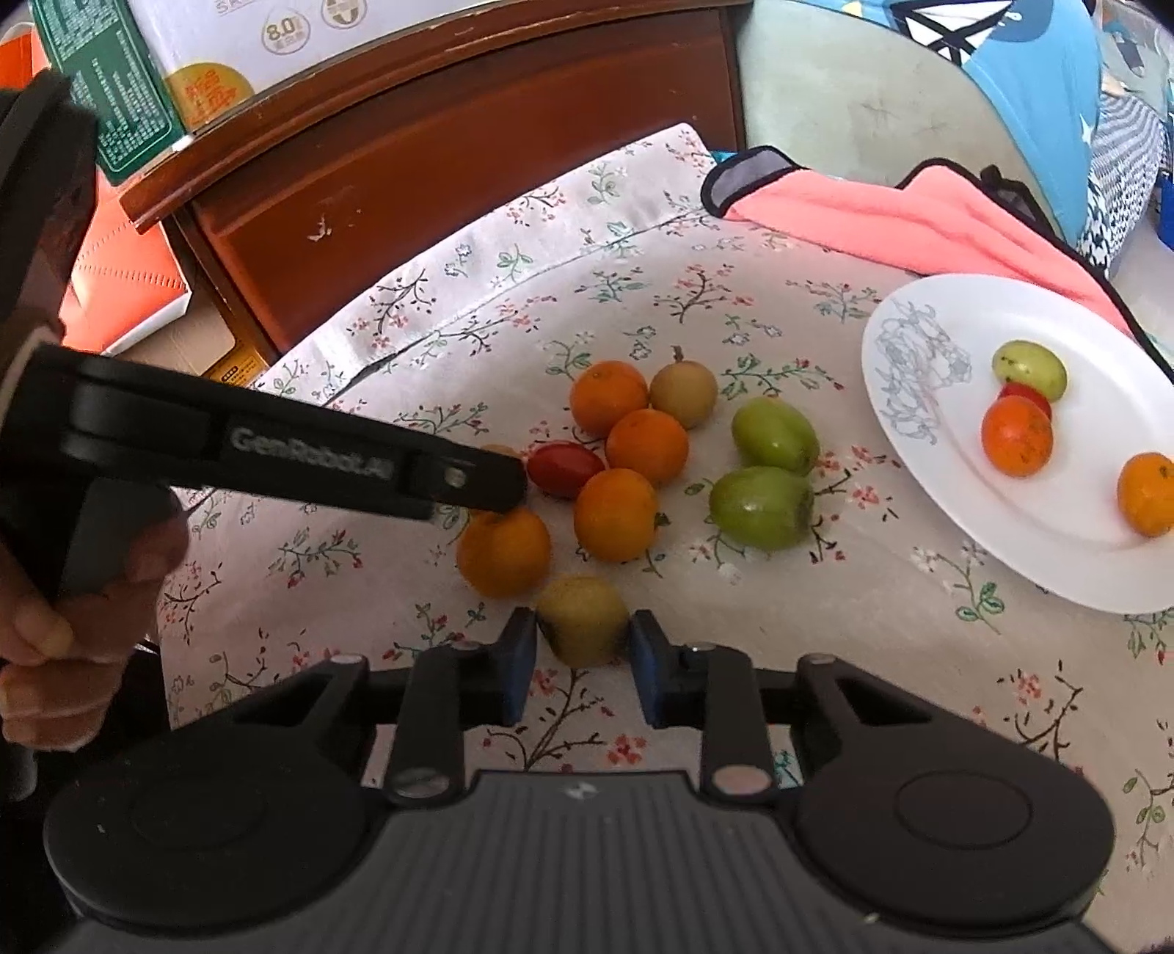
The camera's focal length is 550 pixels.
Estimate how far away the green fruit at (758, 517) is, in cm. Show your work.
Physical size ~ 2.7 cm
Endpoints: (755, 547), (766, 466)
Size in pixels = sqrt((766 - 755)**2 + (547 - 466)**2) = 82 px
Distance = focal length * physical size / size in pixels = 550 * 2.7 / 82 = 18.1 cm
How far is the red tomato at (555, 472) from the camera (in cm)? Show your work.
Physical size ~ 2.3 cm
Endpoints: (539, 489), (582, 446)
Size in pixels = sqrt((582 - 539)**2 + (489 - 446)**2) = 61 px
Distance = focal length * physical size / size in pixels = 550 * 2.3 / 61 = 20.7 cm
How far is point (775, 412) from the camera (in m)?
0.184
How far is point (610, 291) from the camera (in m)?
0.294
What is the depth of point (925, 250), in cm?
25.1
